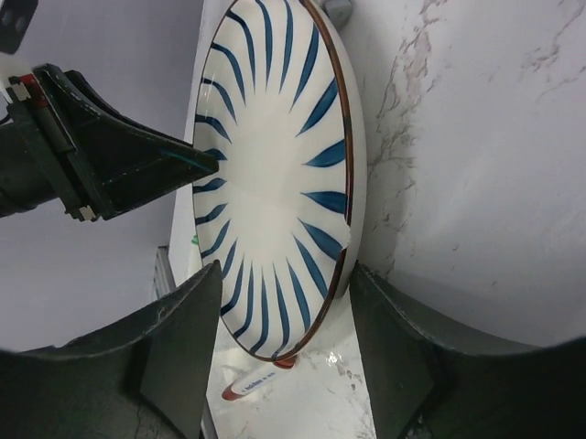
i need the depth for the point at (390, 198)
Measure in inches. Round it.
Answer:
5
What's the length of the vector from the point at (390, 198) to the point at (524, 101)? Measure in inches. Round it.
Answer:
2
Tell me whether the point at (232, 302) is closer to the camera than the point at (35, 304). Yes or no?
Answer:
Yes
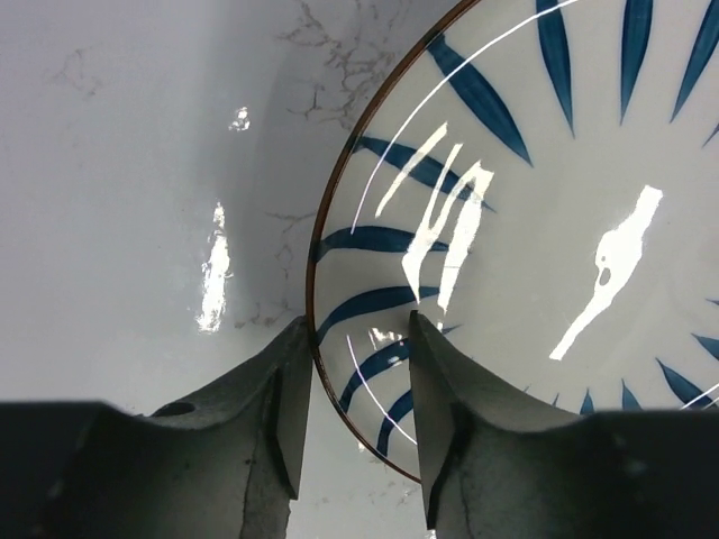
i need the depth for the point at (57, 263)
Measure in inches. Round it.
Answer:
5
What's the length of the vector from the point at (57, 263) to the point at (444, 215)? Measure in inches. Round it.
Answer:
5
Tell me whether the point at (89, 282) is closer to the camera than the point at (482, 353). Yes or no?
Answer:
Yes
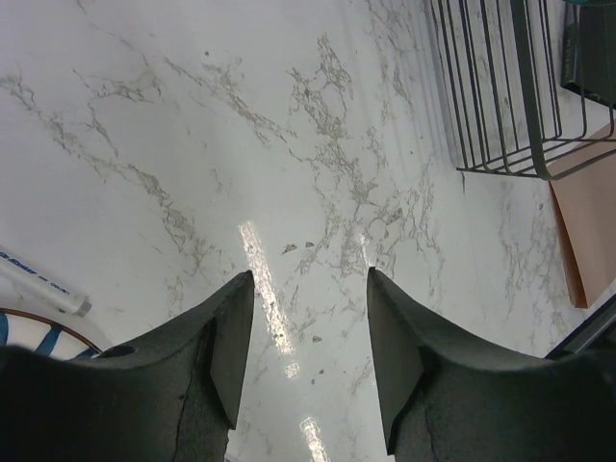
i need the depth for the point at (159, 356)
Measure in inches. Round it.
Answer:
3
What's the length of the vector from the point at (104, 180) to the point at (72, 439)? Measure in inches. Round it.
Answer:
10
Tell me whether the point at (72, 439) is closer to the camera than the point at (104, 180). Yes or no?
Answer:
Yes
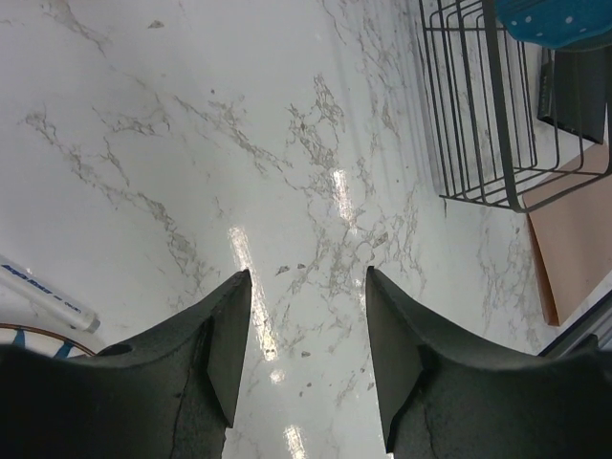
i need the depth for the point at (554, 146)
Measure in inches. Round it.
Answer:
24
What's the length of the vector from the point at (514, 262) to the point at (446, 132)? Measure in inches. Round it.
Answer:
10
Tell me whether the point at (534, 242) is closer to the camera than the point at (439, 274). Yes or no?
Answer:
No
